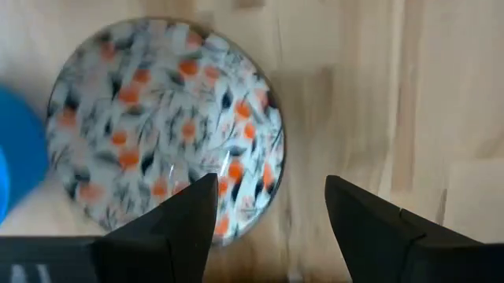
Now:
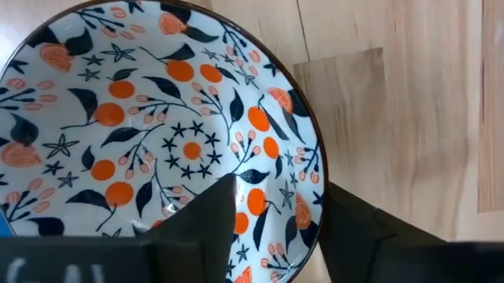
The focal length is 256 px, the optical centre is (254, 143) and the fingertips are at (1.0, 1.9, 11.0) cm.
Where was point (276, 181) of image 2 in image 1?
[251, 154]
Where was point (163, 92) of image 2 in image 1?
[172, 81]
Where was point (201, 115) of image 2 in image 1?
[199, 101]
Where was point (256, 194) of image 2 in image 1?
[236, 163]
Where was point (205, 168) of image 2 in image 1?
[197, 142]
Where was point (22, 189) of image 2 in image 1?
[65, 142]
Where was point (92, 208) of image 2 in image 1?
[109, 165]
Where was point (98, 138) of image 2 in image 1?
[119, 111]
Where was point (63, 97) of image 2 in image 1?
[102, 77]
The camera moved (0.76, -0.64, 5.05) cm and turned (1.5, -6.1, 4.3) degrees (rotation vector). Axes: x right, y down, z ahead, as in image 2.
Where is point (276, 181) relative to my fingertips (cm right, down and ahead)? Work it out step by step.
In image 1: (251, 154)
Lens distortion: small
With the camera's turn undone = (251, 154) rotated by (-1.5, 6.1, -4.3) degrees = (279, 160)
Shift in y = 160 - 181 = -21 px
Pixels from centre = 160 - 143 = 17 px
Depth = (focal length × move down - pixels from centre × move ahead) / shift = (256 × (-0.64) - 17 × 5.05) / (-21) = (-163.84 - 85.85) / (-21) = -249.69 / (-21) = 11.9 cm
Right of the camera = (x - centre x) × depth / focal length = (276 - 254) × 11.9 / 256 = 1.0 cm
Down from the camera = (y - centre y) × depth / focal length = (181 - 143) × 11.9 / 256 = 1.8 cm
Offset = (right, down, depth) - fingertips = (1.0, 1.8, 11.9) - (1.0, 1.9, 11.0) = (0.0, -0.1, 0.9) cm
Between the fingers? maybe
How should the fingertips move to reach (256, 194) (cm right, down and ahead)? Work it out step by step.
In image 1: (236, 163)
Lens distortion: small
With the camera's turn undone = (236, 163) rotated by (-1.5, 6.1, -4.3) degrees = (265, 170)
Shift in y = 170 - 194 = -24 px
Pixels from centre = 170 - 143 = 27 px
Depth = (focal length × move down - pixels from centre × move ahead) / shift = (256 × (-0.64) - 27 × 5.05) / (-24) = (-163.84 - 136.35) / (-24) = -300.19 / (-24) = 12.5 cm
Right of the camera = (x - centre x) × depth / focal length = (256 - 254) × 12.5 / 256 = 0.1 cm
Down from the camera = (y - centre y) × depth / focal length = (194 - 143) × 12.5 / 256 = 2.5 cm
Offset = (right, down, depth) - fingertips = (0.1, 2.5, 12.5) - (1.0, 1.9, 11.0) = (-0.9, 0.6, 1.5) cm
Between the fingers? maybe
